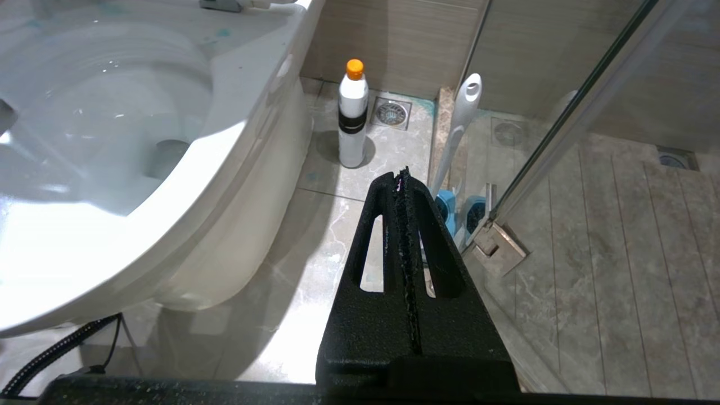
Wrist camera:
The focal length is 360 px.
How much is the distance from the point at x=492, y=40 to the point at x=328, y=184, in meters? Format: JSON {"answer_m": 0.460}
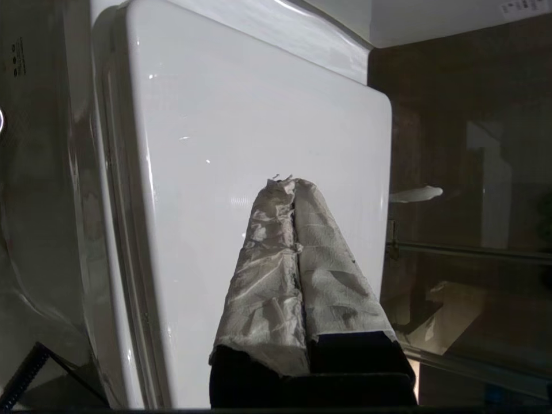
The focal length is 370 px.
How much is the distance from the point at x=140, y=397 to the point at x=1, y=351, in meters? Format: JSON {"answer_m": 0.452}
